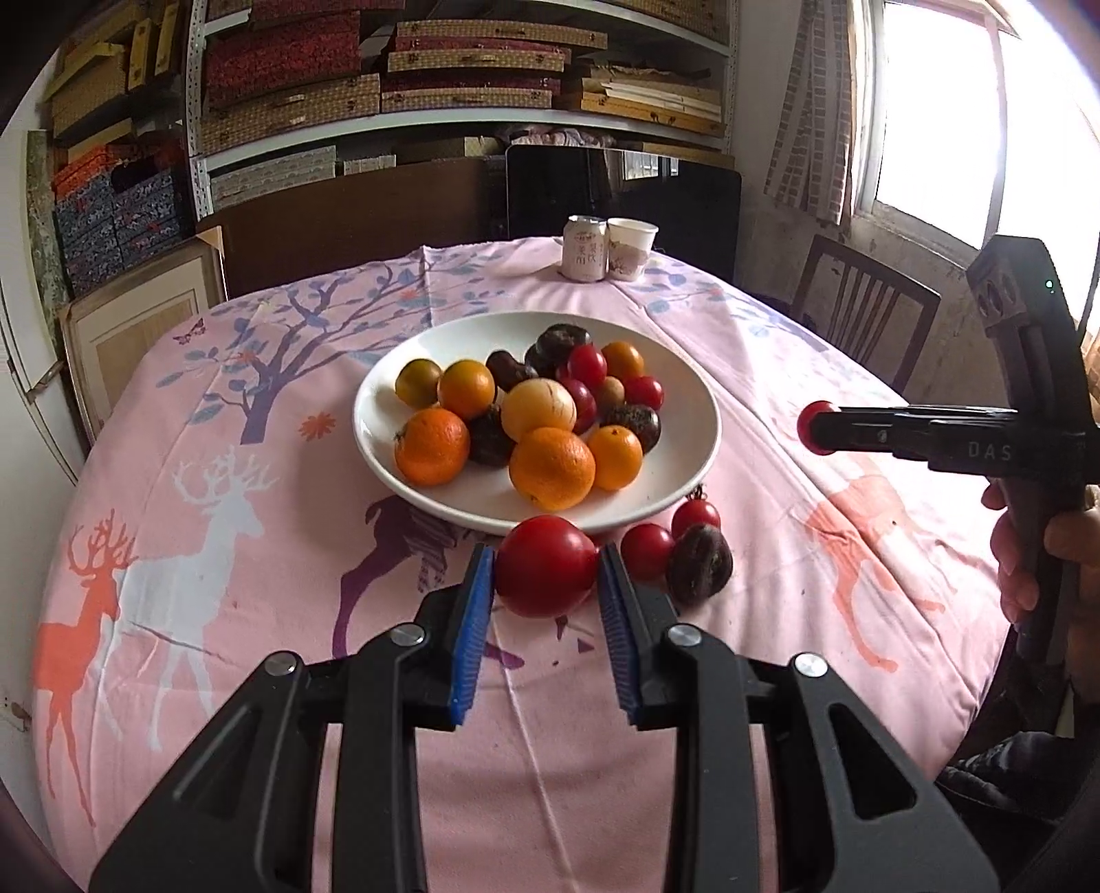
i wonder if the orange at (551, 469) is wider than 0.02 meters
Answer yes or no.
=> yes
What width must the gripper clear to close on the small red tomato at (544, 571)? Roughly is fine. Answer in a sentence.
=> Side to side, the width of the small red tomato at (544, 571) is about 0.03 meters.
Please give distance of the small red tomato at (544, 571) from the smooth red tomato at (643, 389). Roughly is fine. Answer in a sentence.
=> The smooth red tomato at (643, 389) lies at a distance from the small red tomato at (544, 571) of about 0.22 meters.
Say the depth of the white plate. Roughly is fine. Answer in a sentence.
=> The white plate lies at roughly 0.25 meters from the camera.
